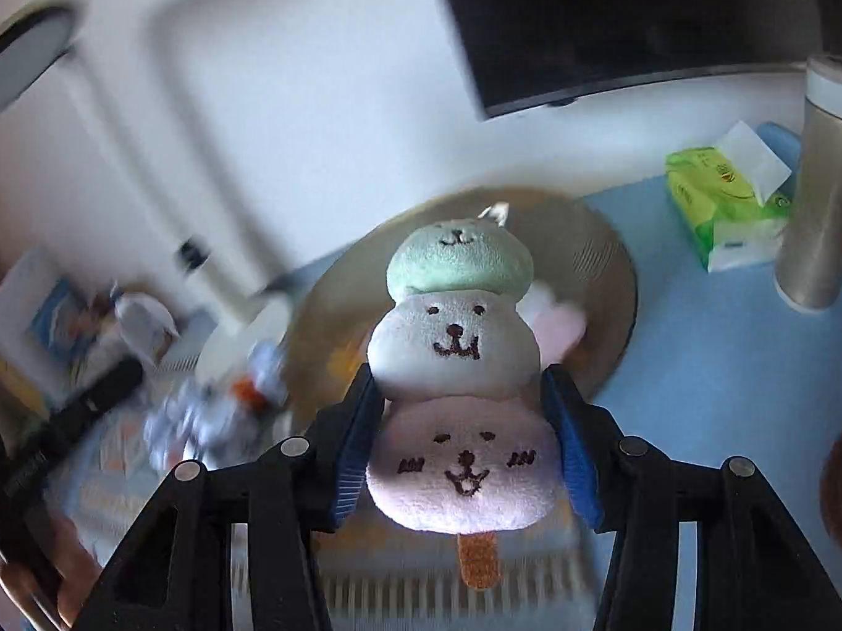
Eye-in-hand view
In real life, the plush toy seen at (x=442, y=343) is about 1.9 inches long.
The distance from the plush toy seen at (x=442, y=343) to the green tissue pack seen at (x=734, y=231) is 11.5 inches.
